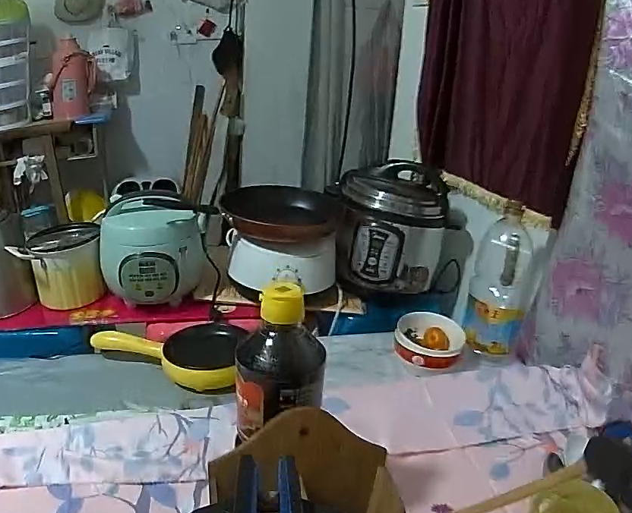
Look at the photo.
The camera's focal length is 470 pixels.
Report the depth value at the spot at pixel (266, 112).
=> around 219.2 centimetres
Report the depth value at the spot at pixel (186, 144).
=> around 231.3 centimetres
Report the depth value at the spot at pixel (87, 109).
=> around 179.5 centimetres
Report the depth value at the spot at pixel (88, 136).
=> around 184.9 centimetres
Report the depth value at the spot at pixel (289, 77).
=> around 214.6 centimetres
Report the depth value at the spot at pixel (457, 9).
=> around 96.1 centimetres
